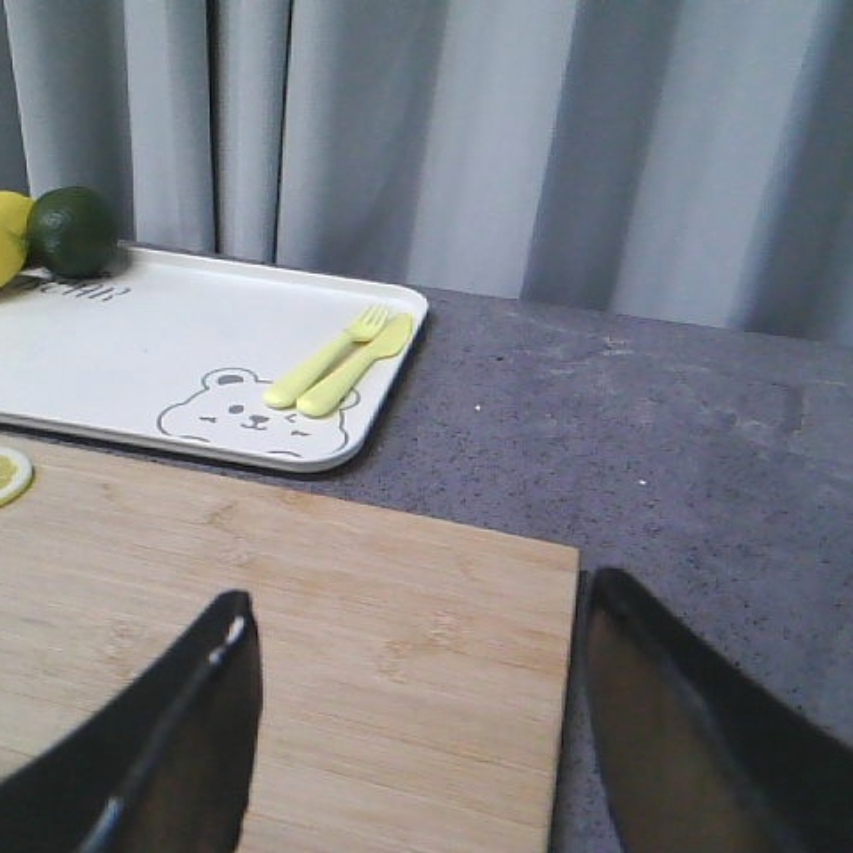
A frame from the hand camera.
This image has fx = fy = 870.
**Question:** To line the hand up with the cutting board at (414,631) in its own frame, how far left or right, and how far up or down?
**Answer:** 3 millimeters left / 144 millimeters down

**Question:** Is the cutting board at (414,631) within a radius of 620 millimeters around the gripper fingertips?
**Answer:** yes

